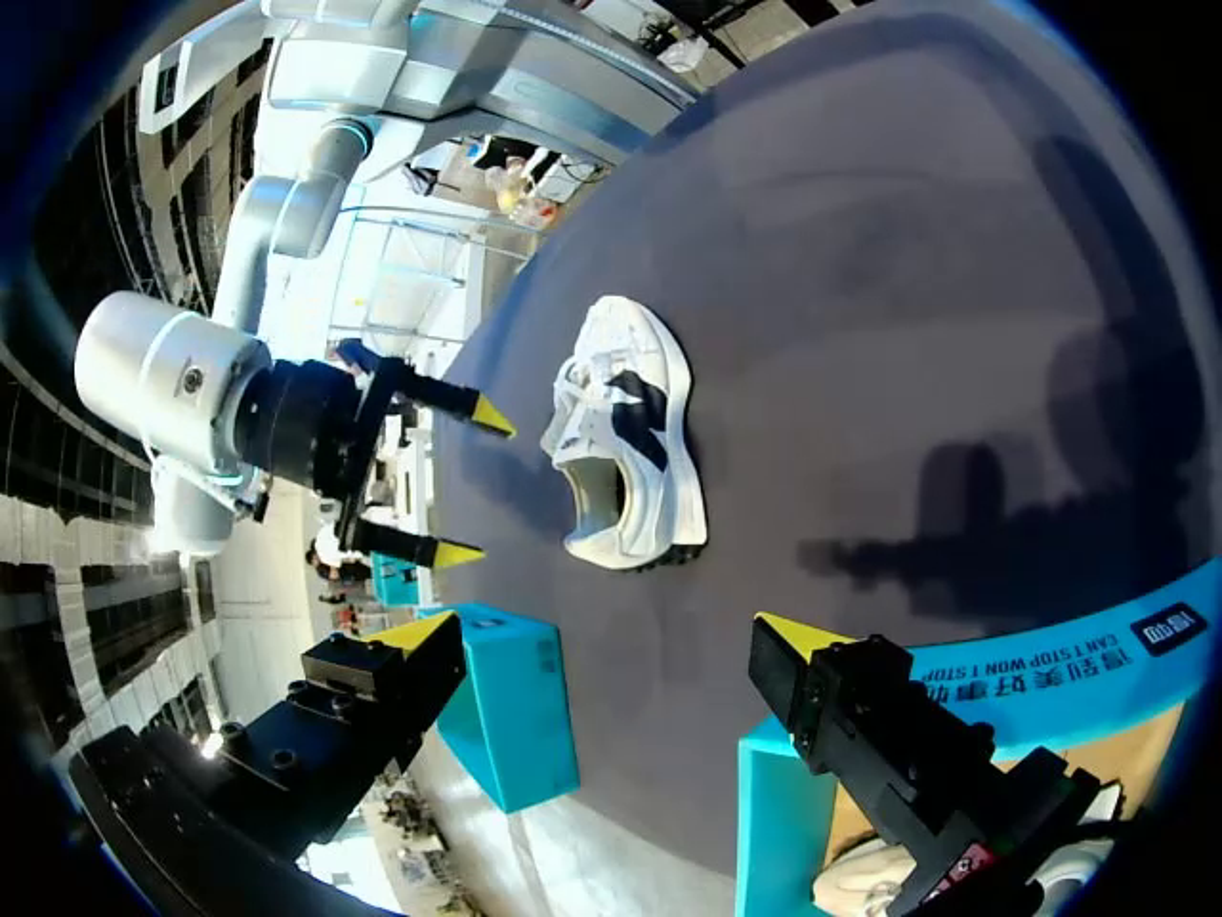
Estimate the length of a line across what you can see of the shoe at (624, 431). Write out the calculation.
Physical size ≈ 13.8 cm
Edges: (540, 441), (685, 425)
Size in the image = √((685 - 540)² + (441 - 425)²) = 146 px
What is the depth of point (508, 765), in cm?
45.4
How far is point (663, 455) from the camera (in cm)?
35.9
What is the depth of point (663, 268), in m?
0.417
